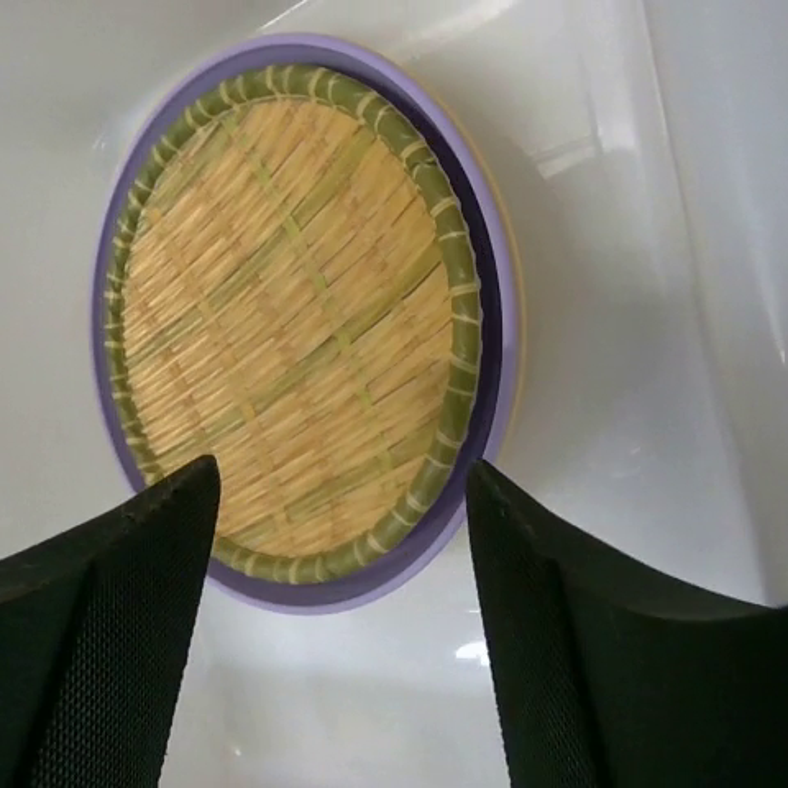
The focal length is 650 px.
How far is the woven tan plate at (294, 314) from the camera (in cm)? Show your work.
Actual size ≈ 17.3 cm
Opposite edges: (293, 64), (293, 583)
Size in pixels = 583 - 64 = 519 px
Distance from the camera = focal length · actual size / size in pixels = 650 · 17.3 / 519 = 21.7 cm
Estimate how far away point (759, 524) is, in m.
0.184
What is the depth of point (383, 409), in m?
0.204
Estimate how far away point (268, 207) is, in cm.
23.0
